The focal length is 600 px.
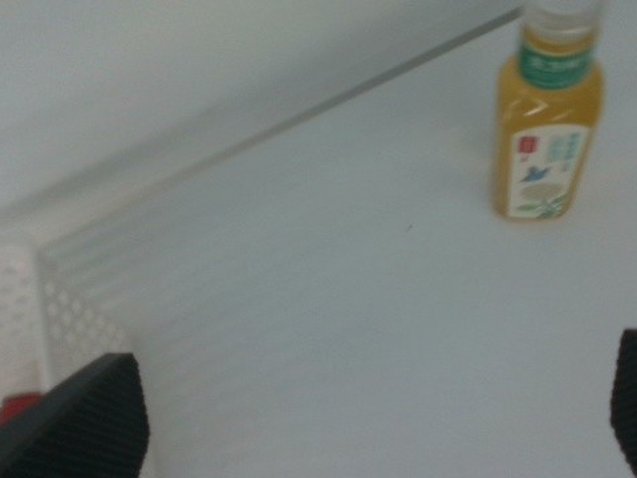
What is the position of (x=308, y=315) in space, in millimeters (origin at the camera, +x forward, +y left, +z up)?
(477, 8, -61)

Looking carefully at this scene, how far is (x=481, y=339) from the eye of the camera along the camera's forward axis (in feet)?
1.42

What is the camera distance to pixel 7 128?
0.48 m

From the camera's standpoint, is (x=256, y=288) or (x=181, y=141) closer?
(x=256, y=288)

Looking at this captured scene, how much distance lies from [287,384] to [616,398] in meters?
0.36

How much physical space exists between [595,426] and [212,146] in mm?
400

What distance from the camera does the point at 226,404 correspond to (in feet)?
1.52

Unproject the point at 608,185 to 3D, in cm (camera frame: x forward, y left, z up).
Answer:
(45.5, -22.5, 4.2)

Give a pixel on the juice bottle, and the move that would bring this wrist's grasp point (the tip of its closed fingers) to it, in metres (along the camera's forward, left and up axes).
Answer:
[548, 126], offset (0.230, -0.124, 0.096)

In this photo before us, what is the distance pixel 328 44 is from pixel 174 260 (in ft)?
0.77

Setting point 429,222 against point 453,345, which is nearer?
point 453,345

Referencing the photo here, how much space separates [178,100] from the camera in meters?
0.53

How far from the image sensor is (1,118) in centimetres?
47.6

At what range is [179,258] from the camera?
1.745 feet

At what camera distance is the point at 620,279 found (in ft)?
1.39

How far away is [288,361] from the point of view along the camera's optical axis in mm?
466

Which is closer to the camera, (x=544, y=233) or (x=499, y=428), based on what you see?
(x=499, y=428)

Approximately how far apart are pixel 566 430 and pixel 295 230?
259 millimetres
